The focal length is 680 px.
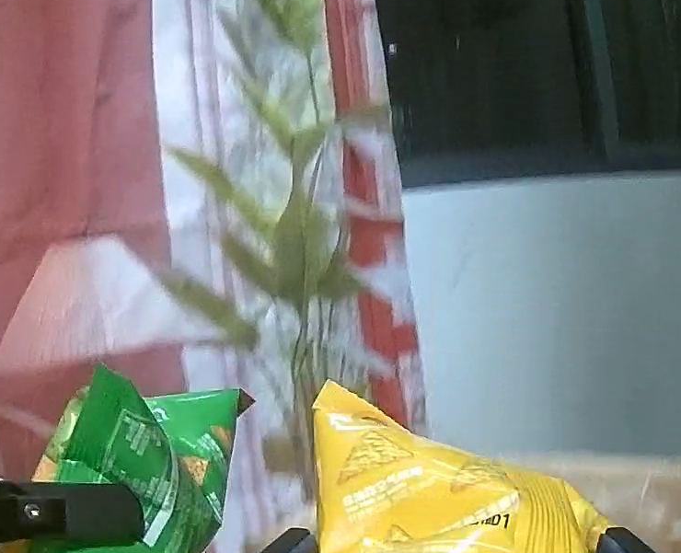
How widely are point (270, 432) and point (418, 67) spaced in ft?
3.11

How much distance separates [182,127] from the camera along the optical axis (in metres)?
0.76

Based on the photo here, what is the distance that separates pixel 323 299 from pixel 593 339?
0.68 m

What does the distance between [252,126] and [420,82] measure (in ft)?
2.38

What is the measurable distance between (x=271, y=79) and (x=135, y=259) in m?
0.30

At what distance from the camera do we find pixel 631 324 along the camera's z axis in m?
1.32

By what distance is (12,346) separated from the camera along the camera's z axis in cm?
61.2

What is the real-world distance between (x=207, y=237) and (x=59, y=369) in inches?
9.02

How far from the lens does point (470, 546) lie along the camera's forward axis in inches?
4.28

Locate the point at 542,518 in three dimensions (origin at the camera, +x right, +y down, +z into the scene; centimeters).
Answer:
(3.6, 4.3, 11.4)

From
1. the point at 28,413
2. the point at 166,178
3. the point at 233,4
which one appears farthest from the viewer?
the point at 233,4

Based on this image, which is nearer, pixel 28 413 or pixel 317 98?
pixel 28 413

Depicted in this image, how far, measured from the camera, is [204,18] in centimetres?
79.2

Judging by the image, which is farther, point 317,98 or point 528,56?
point 528,56

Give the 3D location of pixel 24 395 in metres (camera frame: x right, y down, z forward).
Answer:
(-0.312, 0.104, 0.614)

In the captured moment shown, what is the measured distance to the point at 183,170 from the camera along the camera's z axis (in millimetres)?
762

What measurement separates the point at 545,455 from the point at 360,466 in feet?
4.14

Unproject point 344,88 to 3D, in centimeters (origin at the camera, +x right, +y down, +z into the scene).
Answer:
(0.0, -26.3, 94.0)

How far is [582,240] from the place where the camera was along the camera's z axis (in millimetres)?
1313

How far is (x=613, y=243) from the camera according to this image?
131.8 centimetres

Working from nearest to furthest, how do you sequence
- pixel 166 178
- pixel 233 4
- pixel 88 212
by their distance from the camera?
pixel 88 212, pixel 166 178, pixel 233 4

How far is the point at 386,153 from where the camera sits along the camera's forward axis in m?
0.98

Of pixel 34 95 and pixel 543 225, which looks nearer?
pixel 34 95
